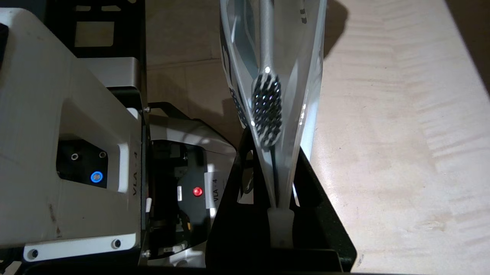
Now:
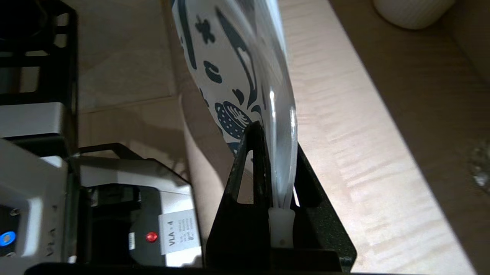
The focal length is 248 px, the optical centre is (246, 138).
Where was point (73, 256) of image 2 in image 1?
[149, 198]
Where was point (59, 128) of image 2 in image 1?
[135, 82]
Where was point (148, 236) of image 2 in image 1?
[195, 191]
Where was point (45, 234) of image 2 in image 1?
[131, 176]
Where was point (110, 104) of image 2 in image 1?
[155, 64]
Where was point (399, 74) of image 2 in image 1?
out of view
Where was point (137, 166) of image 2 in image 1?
[185, 125]
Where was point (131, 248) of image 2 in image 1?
[179, 199]
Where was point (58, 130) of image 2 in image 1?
[134, 84]
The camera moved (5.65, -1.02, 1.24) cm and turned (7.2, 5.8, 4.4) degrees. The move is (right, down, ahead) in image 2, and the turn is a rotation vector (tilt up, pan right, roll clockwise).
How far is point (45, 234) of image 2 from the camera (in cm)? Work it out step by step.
Same point in image 1: (131, 176)
Lens distortion: small
With the camera's turn undone = (131, 176) rotated by (-7.2, -5.8, -4.4) degrees = (100, 222)
Shift in x = 100 − 45 = 55 px
Pixels from centre = 100 − 246 = -146 px
Depth = (focal length × move right − pixels from centre × move ahead) / shift = (248 × 5.65 − (-146) × 1.24) / 55 = (1401.2 − (-181.04)) / 55 = 1582.24 / 55 = 28.8 cm
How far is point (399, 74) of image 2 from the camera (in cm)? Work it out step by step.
Same point in image 1: out of view, so can't triangulate
Estimated depth ≈ 28.6 cm
